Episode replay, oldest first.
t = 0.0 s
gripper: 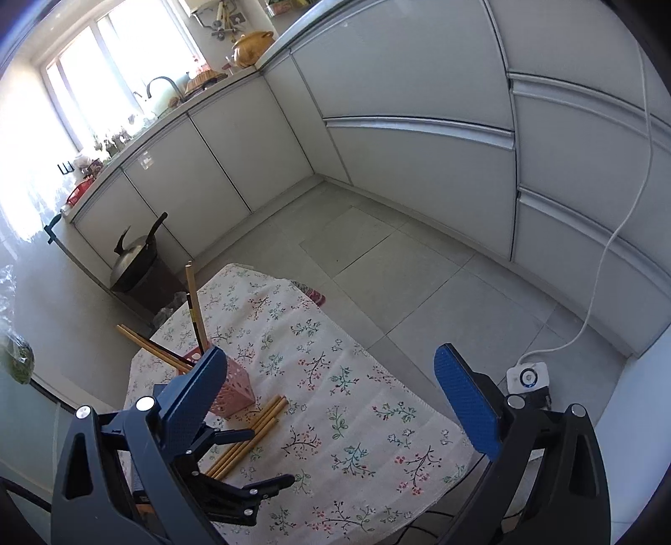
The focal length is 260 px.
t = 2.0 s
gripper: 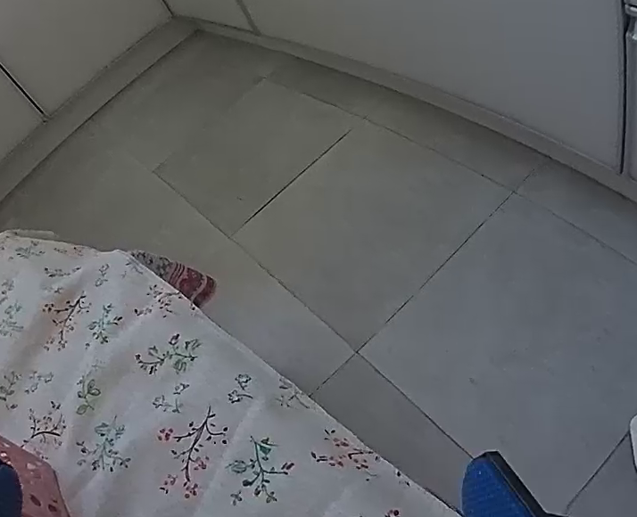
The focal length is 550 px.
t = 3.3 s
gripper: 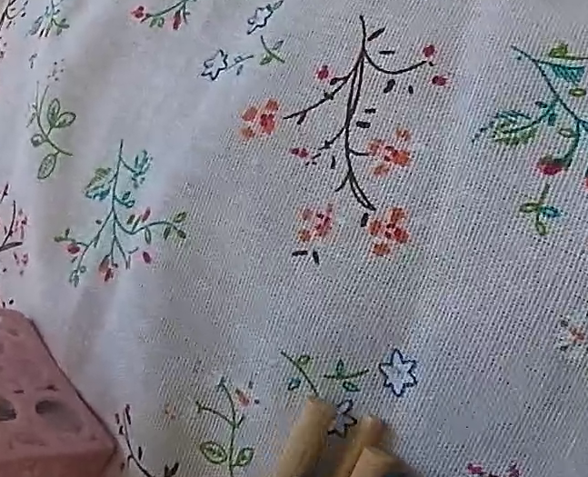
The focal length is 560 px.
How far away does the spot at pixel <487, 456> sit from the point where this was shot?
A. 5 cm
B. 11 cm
B
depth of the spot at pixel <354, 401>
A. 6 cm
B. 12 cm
B
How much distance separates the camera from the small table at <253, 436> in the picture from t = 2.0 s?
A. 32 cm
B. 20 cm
A
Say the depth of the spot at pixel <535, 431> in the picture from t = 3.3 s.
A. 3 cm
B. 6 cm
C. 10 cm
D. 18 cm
C
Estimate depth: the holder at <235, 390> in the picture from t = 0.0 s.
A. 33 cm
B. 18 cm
A
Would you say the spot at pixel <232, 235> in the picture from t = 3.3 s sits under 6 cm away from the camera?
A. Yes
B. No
B
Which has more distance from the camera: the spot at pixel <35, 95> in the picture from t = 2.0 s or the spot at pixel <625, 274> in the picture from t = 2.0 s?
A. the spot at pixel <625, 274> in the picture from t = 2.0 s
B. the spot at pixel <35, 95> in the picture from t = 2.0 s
B
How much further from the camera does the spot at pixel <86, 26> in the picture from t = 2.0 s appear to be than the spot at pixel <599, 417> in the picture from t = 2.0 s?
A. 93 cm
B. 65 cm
B
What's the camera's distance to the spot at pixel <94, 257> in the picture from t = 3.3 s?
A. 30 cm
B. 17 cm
B
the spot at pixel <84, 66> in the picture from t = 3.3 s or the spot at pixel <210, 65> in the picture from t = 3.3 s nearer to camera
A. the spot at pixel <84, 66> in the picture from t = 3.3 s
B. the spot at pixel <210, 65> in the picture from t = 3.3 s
B
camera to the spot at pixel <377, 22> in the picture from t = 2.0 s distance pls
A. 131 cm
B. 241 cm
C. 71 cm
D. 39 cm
C
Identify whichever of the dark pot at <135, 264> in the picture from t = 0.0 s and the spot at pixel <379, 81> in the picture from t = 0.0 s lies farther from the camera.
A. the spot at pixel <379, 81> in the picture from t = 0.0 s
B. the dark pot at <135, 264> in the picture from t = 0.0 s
B
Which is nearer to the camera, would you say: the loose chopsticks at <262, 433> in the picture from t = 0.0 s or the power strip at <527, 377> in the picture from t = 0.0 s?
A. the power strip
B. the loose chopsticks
B
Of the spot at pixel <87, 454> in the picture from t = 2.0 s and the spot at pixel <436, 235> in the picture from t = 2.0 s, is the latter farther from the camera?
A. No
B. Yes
B
